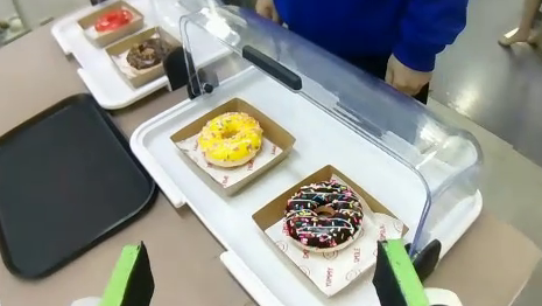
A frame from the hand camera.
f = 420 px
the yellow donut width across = 9 cm
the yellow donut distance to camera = 58 cm
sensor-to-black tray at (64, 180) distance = 60 cm
